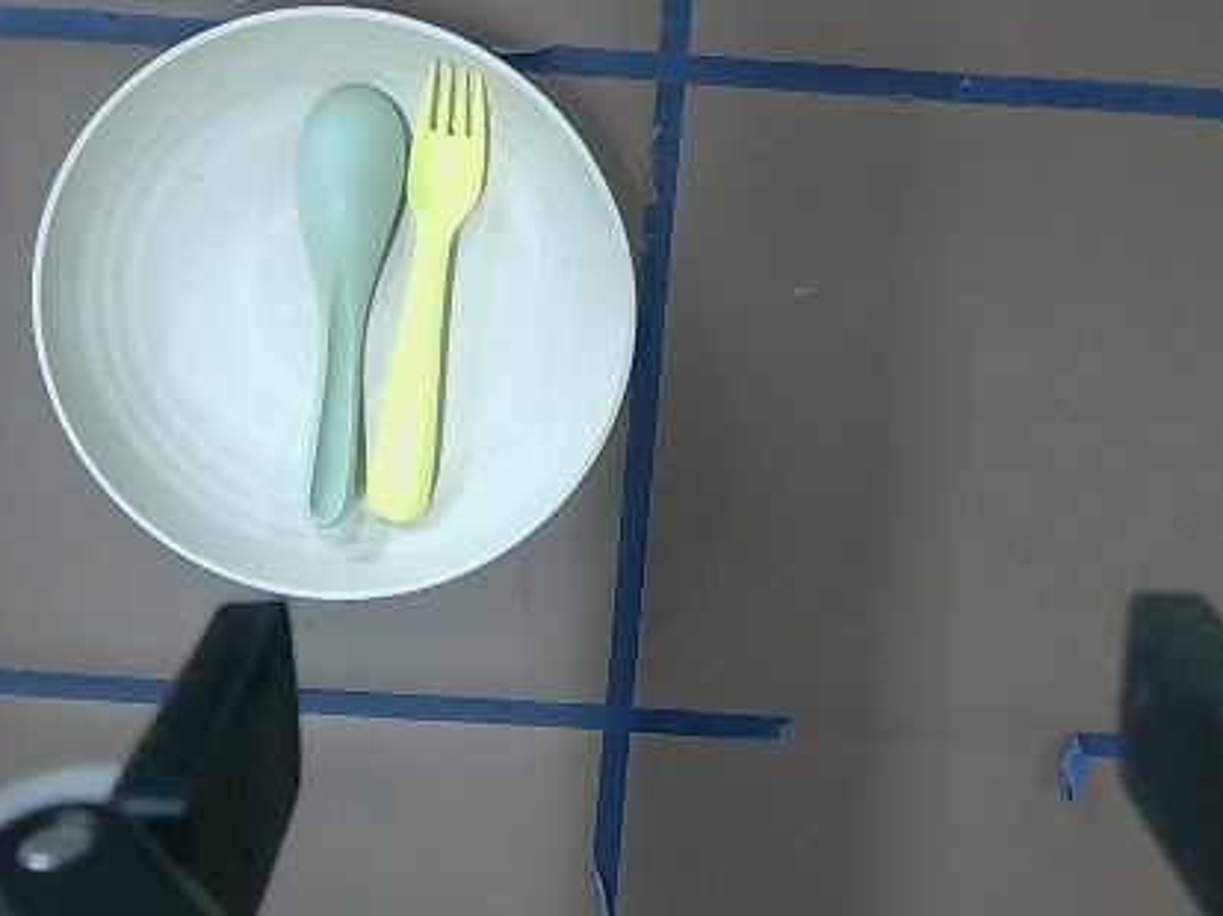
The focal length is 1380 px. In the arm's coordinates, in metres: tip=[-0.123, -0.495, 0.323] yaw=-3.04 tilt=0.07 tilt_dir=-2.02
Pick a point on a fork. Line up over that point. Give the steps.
Fork: pixel (418, 323)
Spot straight below the gripper: (630, 280)
Offset right in the picture ≈ -0.073 m
Offset up in the picture ≈ -0.015 m
Picture right, in the arm's axes = (cos(yaw), sin(yaw)) = (cos(-3.04), sin(-3.04)) = (-0.995, -0.101)
Picture up, in the arm's axes = (-sin(yaw), cos(yaw)) = (0.101, -0.995)
Move = offset right × picture right + offset up × picture up = -0.073 × (-0.995, -0.101) + (-0.015) × (0.101, -0.995) = (0.071, 0.022) m
Goal = tip + move = (-0.123, -0.495) + (0.071, 0.022) = (-0.052, -0.473) m
Length of the move = √(0.071² + 0.022²) = 0.074 m
Lined up before moving (within 0.02 m)? 0.074 ≥ 0.02, so no
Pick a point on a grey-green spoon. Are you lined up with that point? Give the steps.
Grey-green spoon: pixel (338, 279)
Spot straight below the gripper: (630, 280)
Offset right in the picture ≈ -0.099 m
Offset up in the picture ≈ 0.001 m
Picture right, in the arm's axes = (cos(yaw), sin(yaw)) = (cos(-3.04), sin(-3.04)) = (-0.995, -0.101)
Picture up, in the arm's axes = (-sin(yaw), cos(yaw)) = (0.101, -0.995)
Move = offset right × picture right + offset up × picture up = -0.099 × (-0.995, -0.101) + 0.001 × (0.101, -0.995) = (0.099, 0.009) m
Goal = tip + move = (-0.123, -0.495) + (0.099, 0.009) = (-0.024, -0.486) m
Length of the move = √(0.099² + 0.009²) = 0.099 m
Lined up (within 0.02 m)? 0.099 ≥ 0.02, so no
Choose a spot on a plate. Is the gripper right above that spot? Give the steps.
Plate: pixel (166, 305)
Spot straight below the gripper: (630, 280)
Offset right in the picture ≈ -0.160 m
Offset up in the picture ≈ -0.009 m
Picture right, in the arm's axes = (cos(yaw), sin(yaw)) = (cos(-3.04), sin(-3.04)) = (-0.995, -0.101)
Picture up, in the arm's axes = (-sin(yaw), cos(yaw)) = (0.101, -0.995)
Move = offset right × picture right + offset up × picture up = -0.160 × (-0.995, -0.101) + (-0.009) × (0.101, -0.995) = (0.158, 0.025) m
Goal = tip + move = (-0.123, -0.495) + (0.158, 0.025) = (0.035, -0.470) m
Length of the move = √(0.158² + 0.025²) = 0.160 m
Lined up (within 0.02 m)? 0.160 ≥ 0.02, so no
